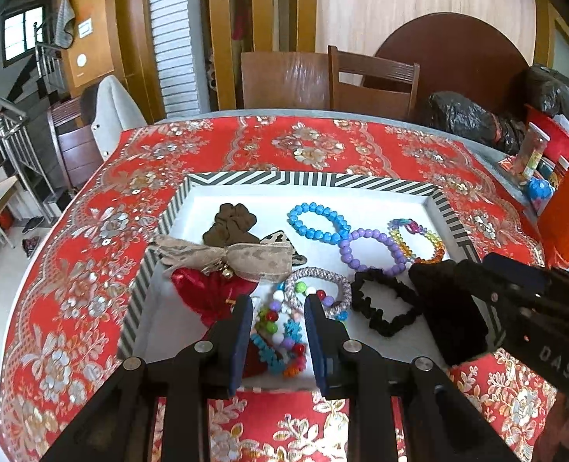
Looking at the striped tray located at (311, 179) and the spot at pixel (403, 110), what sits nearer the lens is the striped tray located at (311, 179).
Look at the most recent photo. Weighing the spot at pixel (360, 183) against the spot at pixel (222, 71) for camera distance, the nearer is the spot at pixel (360, 183).
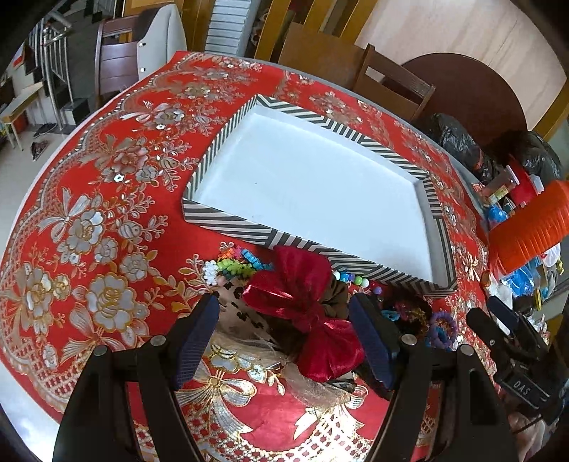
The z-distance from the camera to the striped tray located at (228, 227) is one hundred eighty-two millimetres.
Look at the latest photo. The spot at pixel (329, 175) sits two hundred seventy-seven millimetres from the camera.
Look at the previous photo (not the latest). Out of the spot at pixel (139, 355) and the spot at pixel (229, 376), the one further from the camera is the spot at pixel (139, 355).
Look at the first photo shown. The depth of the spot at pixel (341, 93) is seven hundred eighty-three millimetres.
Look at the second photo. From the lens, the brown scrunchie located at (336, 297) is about one hundred seventy-three millimetres away.
